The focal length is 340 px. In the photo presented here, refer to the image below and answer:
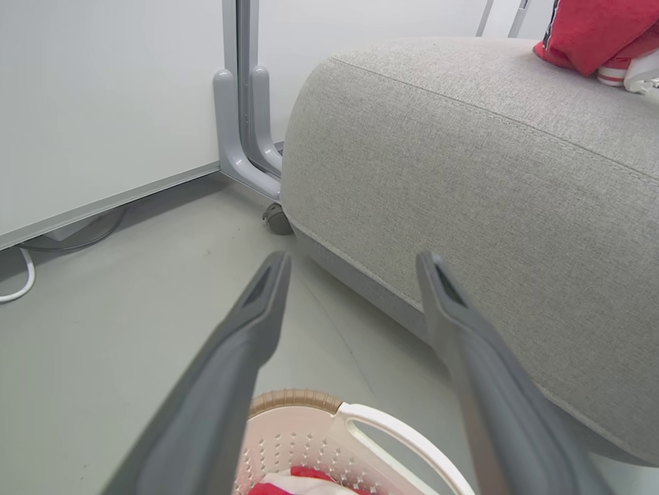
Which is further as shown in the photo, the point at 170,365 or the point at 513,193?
the point at 170,365

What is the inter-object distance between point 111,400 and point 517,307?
445 mm

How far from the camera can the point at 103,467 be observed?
35.0 centimetres

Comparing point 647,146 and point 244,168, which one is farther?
point 244,168

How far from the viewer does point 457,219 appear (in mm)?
297

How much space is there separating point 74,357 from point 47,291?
130 millimetres

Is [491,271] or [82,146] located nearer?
[491,271]

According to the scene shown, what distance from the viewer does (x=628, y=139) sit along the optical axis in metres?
0.23

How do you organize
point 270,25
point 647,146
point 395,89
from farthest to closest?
point 270,25, point 395,89, point 647,146

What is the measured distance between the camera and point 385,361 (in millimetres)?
463

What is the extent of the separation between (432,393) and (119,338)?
41.3 cm

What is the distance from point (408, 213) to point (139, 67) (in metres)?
0.43

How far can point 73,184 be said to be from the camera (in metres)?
0.49

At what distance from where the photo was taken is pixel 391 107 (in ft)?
1.03

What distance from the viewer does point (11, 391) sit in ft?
1.29

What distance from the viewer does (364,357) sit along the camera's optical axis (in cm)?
46.6

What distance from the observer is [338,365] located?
45.3cm

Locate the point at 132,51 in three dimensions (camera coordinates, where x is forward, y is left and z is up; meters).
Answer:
(0.457, 0.263, 0.263)

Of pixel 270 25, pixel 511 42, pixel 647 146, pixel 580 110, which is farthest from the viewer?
pixel 270 25

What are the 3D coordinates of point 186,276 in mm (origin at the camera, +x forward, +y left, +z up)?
(544, 220, -45)

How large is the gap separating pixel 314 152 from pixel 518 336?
29.3 centimetres

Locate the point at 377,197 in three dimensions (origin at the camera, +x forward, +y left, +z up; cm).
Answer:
(35.1, -5.2, 5.3)

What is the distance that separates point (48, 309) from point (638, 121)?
27.31 inches
